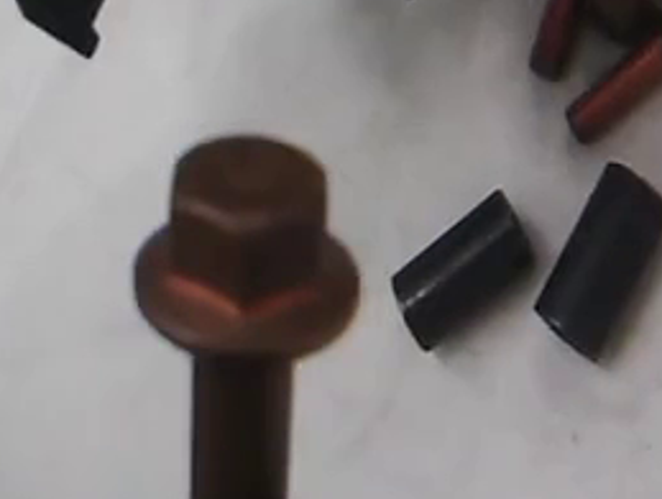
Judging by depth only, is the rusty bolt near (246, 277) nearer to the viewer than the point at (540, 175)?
Yes.
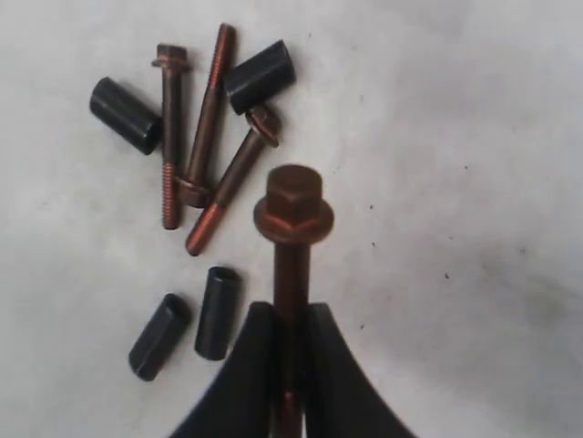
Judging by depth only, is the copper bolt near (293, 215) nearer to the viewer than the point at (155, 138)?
Yes.
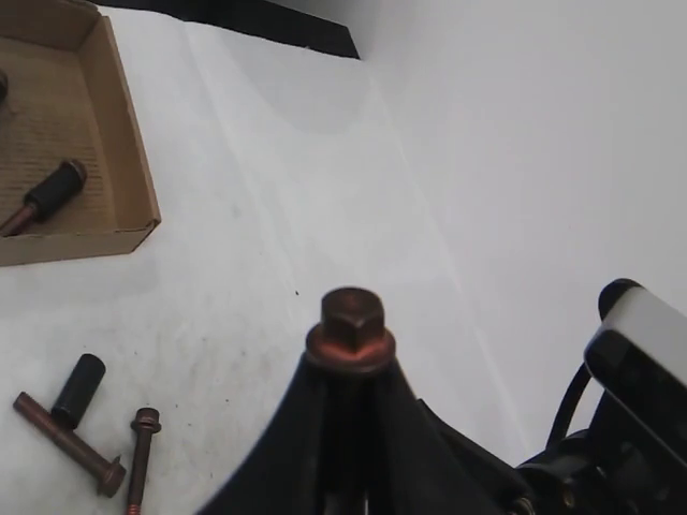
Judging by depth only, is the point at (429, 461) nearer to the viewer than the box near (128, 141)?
Yes.
